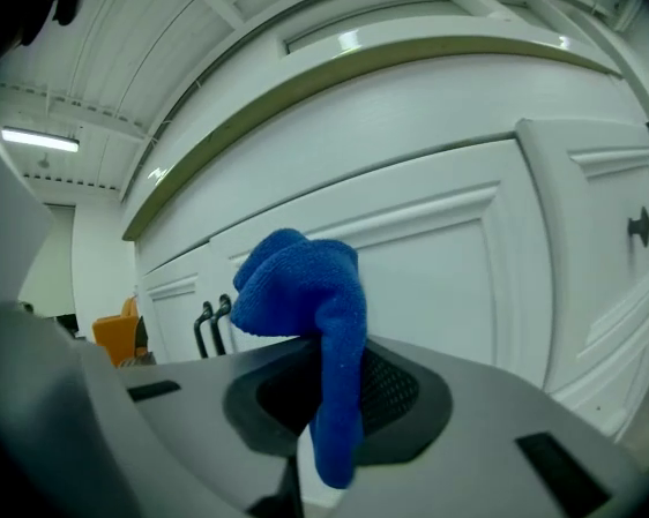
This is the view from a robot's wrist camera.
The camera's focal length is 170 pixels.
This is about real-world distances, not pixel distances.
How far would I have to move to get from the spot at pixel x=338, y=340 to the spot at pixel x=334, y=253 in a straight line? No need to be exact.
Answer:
5 centimeters
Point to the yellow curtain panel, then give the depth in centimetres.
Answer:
This photo doesn't show any yellow curtain panel.
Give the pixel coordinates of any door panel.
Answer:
x=434, y=271
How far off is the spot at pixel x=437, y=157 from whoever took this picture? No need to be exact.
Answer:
9 centimeters
